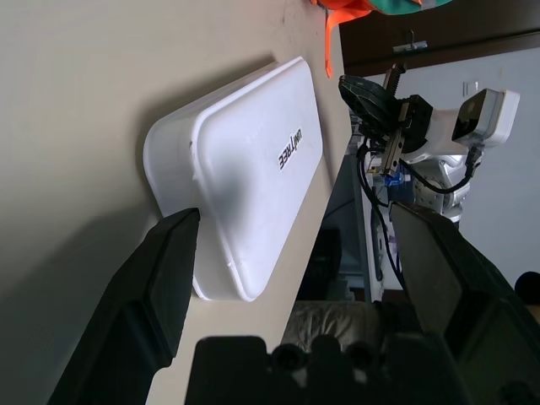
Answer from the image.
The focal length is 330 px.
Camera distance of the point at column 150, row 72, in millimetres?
139 mm
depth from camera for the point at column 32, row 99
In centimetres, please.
9.3 cm
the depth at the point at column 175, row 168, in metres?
0.129 m
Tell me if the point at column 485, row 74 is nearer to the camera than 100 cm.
no
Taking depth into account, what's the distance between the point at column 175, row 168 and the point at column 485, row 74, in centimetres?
237.9 cm
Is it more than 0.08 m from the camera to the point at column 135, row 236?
yes
